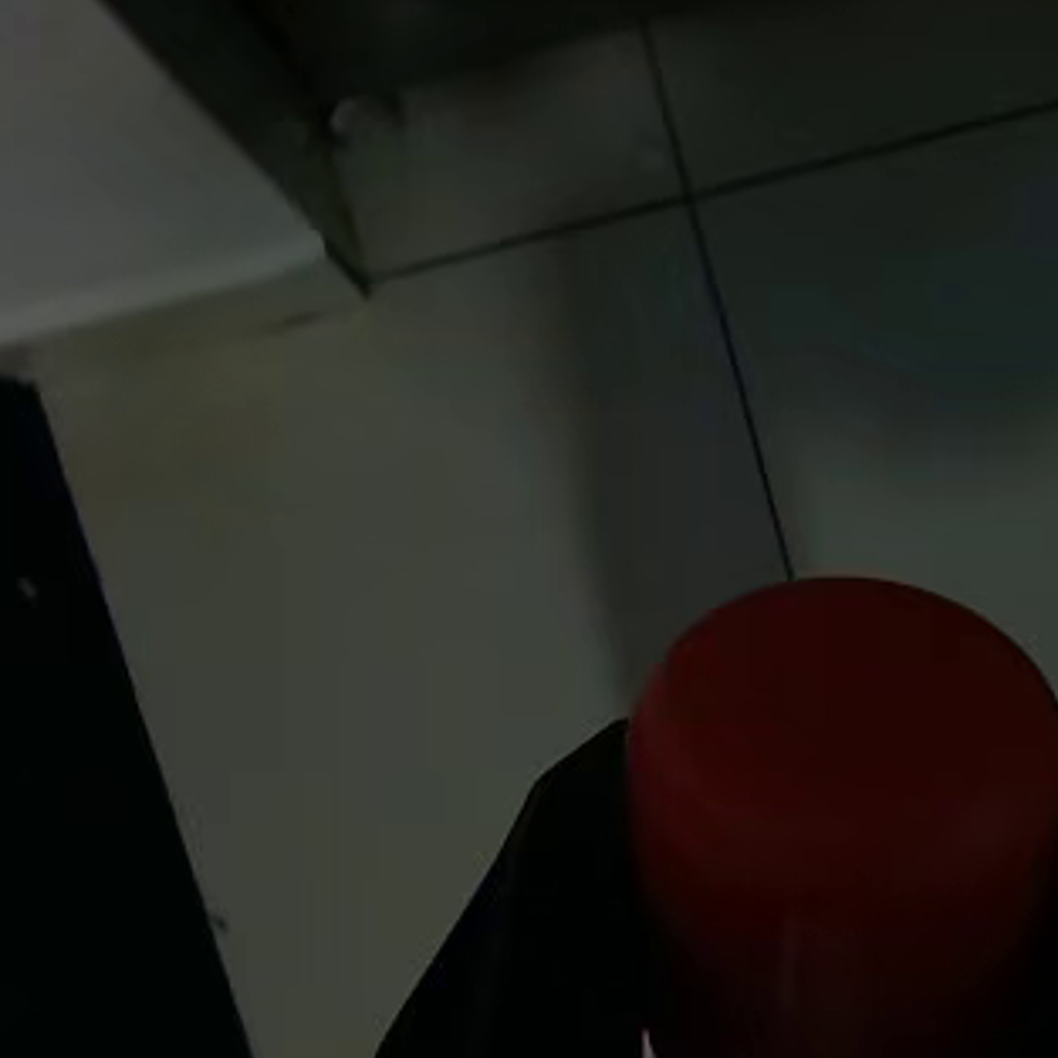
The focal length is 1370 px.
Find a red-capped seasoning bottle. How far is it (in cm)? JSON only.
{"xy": [846, 752], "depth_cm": 7.3}
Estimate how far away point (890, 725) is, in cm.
7.5
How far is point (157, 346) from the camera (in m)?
0.636
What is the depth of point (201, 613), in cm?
66.6
